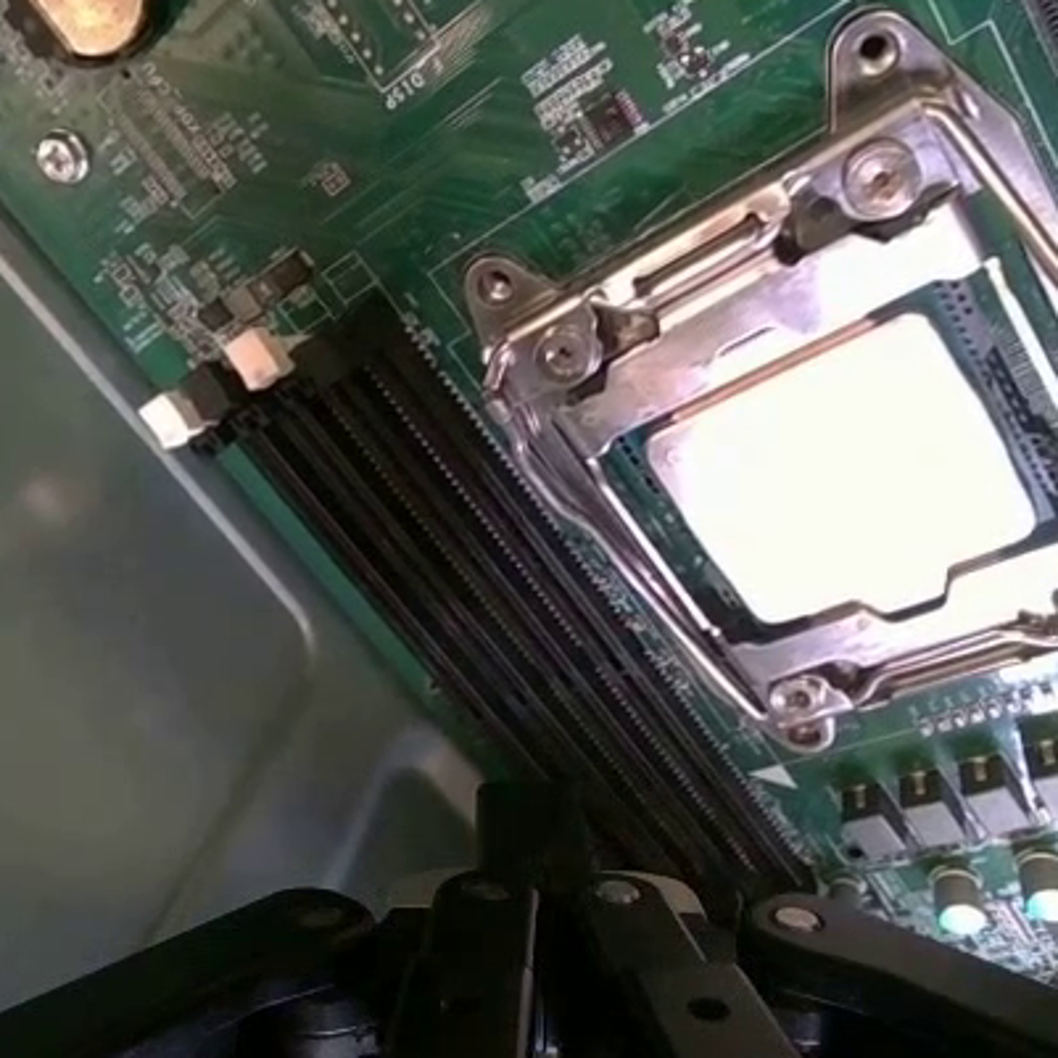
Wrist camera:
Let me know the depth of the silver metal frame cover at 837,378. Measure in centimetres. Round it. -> about 14 cm
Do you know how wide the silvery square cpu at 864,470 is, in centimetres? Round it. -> about 4 cm
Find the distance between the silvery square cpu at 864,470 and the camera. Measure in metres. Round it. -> about 0.14 m
